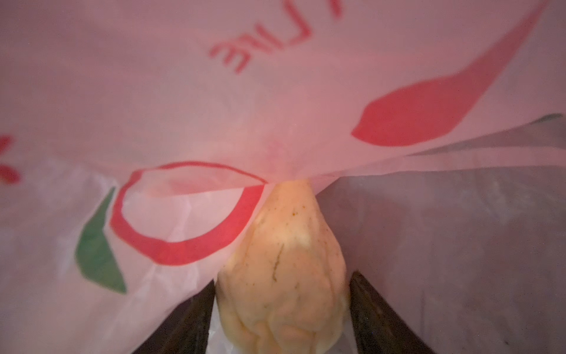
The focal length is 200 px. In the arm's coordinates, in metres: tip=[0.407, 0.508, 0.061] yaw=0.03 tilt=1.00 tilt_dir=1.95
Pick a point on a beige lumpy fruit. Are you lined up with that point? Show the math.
Beige lumpy fruit: at (285, 239)
Where the gripper would land if it went straight down: (277, 285)
Error right in the image ≈ 0.013 m
Error up in the image ≈ 0.017 m
Image right, in the arm's axes = (cos(yaw), sin(yaw)) = (cos(0.03), sin(0.03)) = (1.000, 0.030)
Image up, in the arm's axes = (-sin(yaw), cos(yaw)) = (-0.030, 1.000)
Move = error right × image right + error up × image up = 0.013 × (1.000, 0.030) + 0.017 × (-0.030, 1.000) = (0.012, 0.017) m
Goal = tip + move = (0.407, 0.508) + (0.012, 0.017) = (0.419, 0.525) m
Length of the move = √(0.012² + 0.017²) = 0.021 m
Lined up (within 0.02 m)? 0.021 ≥ 0.02, so no
